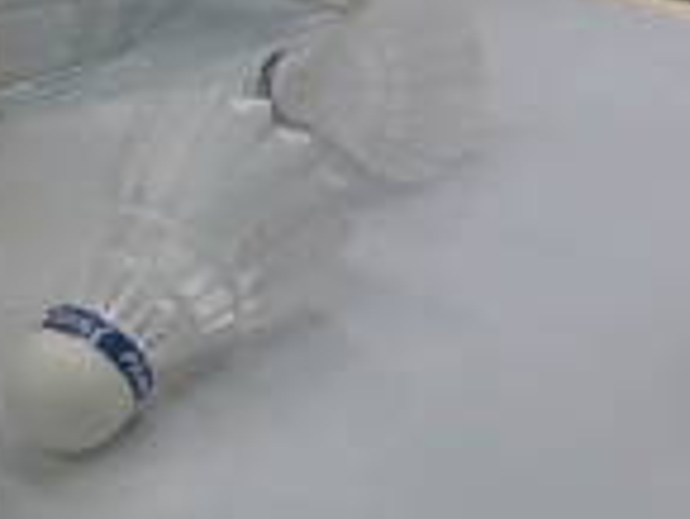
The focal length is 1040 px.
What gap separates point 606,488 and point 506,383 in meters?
0.038

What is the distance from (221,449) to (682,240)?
151 mm

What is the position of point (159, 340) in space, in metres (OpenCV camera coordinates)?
(-0.038, 0.017, 0.213)

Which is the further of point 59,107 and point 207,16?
point 207,16

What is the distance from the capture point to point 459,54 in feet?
1.100

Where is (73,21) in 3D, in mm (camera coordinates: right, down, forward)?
(-109, -96, 417)

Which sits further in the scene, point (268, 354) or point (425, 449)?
point (268, 354)

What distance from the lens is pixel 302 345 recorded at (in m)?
0.245

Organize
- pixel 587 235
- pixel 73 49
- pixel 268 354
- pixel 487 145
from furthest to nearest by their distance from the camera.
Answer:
pixel 73 49 → pixel 487 145 → pixel 587 235 → pixel 268 354

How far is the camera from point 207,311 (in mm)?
221

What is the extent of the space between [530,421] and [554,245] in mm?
79

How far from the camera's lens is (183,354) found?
0.219 m

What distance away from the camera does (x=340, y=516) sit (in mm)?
195

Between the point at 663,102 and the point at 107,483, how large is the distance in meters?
0.265

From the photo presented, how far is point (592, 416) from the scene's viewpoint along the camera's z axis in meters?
0.222

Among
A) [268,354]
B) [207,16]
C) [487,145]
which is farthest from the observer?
[207,16]

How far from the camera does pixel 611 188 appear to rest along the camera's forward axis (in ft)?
1.049

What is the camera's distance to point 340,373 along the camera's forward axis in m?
0.235

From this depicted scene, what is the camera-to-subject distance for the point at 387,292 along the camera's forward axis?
0.871ft

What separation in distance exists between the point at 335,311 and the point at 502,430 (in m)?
0.058

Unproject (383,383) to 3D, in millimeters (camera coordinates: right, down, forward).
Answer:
(9, 28, 232)

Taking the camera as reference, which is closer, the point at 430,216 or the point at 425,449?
the point at 425,449

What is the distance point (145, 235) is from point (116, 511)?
0.185 ft
